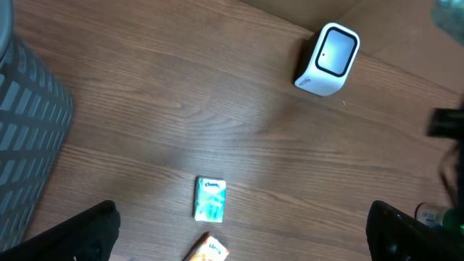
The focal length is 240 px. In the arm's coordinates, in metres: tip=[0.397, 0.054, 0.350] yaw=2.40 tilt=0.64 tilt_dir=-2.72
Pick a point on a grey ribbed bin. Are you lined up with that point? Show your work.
Grey ribbed bin: at (36, 101)
Going straight down, the gripper lands at: (177, 171)
Gap right in the image ≈ -0.159 m
Gap up in the image ≈ 0.081 m
Image right, in the arm's axes = (cos(yaw), sin(yaw)) = (cos(2.40), sin(2.40)) = (-0.737, 0.675)
Image up, in the arm's axes = (-sin(yaw), cos(yaw)) = (-0.675, -0.737)
Move = gap right * image right + gap up * image up = -0.159 * (-0.737, 0.675) + 0.081 * (-0.675, -0.737) = (0.063, -0.167) m
Target = tip + move = (0.397, 0.054) + (0.063, -0.167) = (0.460, -0.113) m
Distance to move = sqrt(0.063^2 + (-0.167)^2) = 0.178 m
Lined up (within 0.02 m)? 0.178 >= 0.02, so no
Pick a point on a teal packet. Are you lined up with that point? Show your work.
Teal packet: at (210, 195)
Going straight down, the gripper lands at: (177, 171)
Gap right in the image ≈ 0.057 m
Gap up in the image ≈ -0.040 m
Image right, in the arm's axes = (cos(yaw), sin(yaw)) = (cos(2.40), sin(2.40)) = (-0.737, 0.675)
Image up, in the arm's axes = (-sin(yaw), cos(yaw)) = (-0.675, -0.737)
Move = gap right * image right + gap up * image up = 0.057 * (-0.737, 0.675) + (-0.040) * (-0.675, -0.737) = (-0.015, 0.068) m
Target = tip + move = (0.397, 0.054) + (-0.015, 0.068) = (0.382, 0.122) m
Distance to move = sqrt((-0.015)^2 + 0.068^2) = 0.070 m
Lined up (within 0.02 m)? 0.070 >= 0.02, so no
